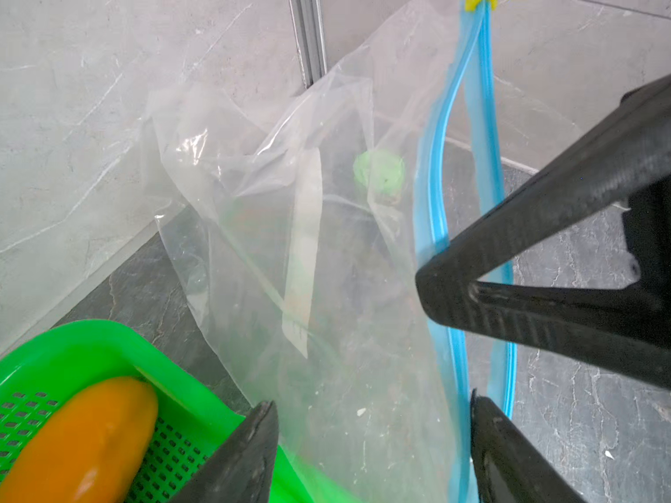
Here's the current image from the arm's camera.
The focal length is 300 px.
[request] Before grasping the green basket at (78,331), does the gripper need to go left? Answer yes or no.
[reply] Yes
[request] How far to the left or right of where the gripper is pointing is the orange mango at (74,457) (m)? Digits only. Use signs: + is left.
[reply] 0.209
[request] How far off is the orange mango at (74,457) from whoever took this picture (m)? Digits only.
[reply] 0.206
